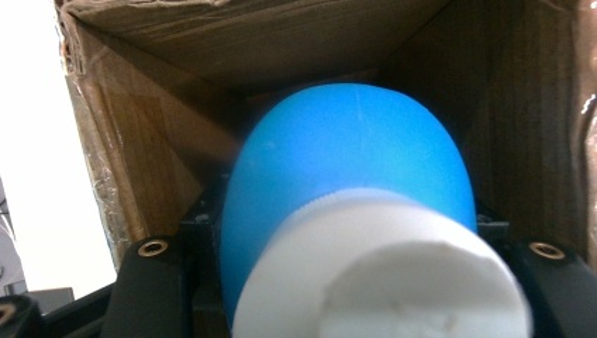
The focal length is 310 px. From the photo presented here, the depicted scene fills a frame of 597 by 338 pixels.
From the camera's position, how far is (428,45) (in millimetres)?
114

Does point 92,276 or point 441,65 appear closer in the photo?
point 441,65

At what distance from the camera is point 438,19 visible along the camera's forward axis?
0.10m

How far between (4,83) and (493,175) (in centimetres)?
34.0

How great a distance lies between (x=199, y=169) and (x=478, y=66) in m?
0.09

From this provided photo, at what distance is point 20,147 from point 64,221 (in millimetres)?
71

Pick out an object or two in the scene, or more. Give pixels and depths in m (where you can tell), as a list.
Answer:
- bright blue bottle (348, 175)
- white cap (383, 275): 0.053 m

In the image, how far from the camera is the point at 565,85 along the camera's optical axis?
0.06m

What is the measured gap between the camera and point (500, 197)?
81mm

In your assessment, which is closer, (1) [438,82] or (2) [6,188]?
(1) [438,82]

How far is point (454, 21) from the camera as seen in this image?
9.4 cm

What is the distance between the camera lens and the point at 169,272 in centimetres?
6.6

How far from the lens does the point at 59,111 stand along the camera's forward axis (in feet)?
0.80

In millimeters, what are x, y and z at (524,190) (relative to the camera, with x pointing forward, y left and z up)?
(79, -59, -6)

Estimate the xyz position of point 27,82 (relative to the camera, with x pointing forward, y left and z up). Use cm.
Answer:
(24.4, 21.8, 7.0)

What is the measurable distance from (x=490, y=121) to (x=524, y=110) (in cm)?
1.3

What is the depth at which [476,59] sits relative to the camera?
0.287 feet

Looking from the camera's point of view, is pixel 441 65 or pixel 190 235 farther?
pixel 441 65
